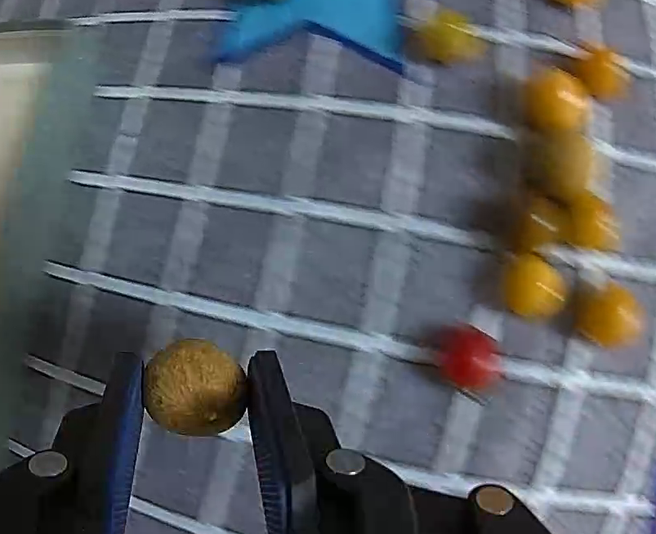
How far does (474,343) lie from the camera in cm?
15.7

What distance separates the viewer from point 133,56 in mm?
204

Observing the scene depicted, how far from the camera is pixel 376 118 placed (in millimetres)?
186

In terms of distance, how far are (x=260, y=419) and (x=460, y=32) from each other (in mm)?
153

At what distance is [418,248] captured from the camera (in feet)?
0.58

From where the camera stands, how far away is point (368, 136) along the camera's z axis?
185 millimetres

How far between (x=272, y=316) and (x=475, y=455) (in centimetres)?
8.9

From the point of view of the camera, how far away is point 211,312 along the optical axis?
182 millimetres

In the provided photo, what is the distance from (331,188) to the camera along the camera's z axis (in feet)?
0.60

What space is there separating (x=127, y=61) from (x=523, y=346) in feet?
0.67

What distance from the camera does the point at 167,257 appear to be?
0.19 m

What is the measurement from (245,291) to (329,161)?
5.7cm

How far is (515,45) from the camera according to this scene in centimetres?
18.4

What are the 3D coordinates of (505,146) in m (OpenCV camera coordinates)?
(0.069, -0.043, 0.179)

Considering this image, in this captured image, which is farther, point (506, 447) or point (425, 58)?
point (425, 58)

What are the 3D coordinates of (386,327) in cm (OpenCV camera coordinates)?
(2.1, 2.1, 17.5)

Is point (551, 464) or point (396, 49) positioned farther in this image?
point (396, 49)

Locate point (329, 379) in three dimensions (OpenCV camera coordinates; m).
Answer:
(0.002, 0.039, 0.174)

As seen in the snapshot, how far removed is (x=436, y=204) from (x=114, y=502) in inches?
5.70

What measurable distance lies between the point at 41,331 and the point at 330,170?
0.14 meters
